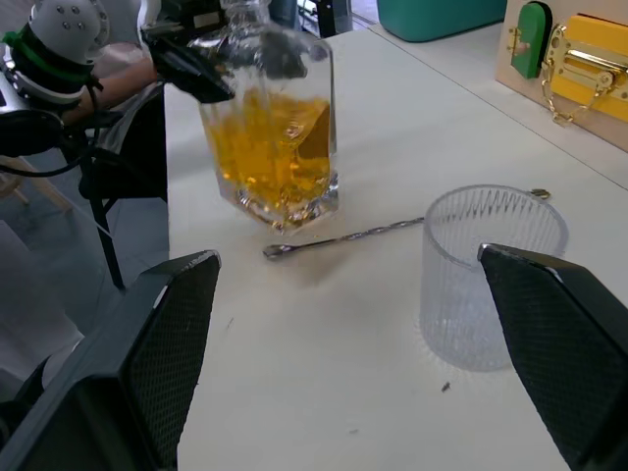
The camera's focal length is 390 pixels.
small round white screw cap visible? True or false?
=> False.
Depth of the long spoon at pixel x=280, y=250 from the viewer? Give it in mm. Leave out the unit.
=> 332
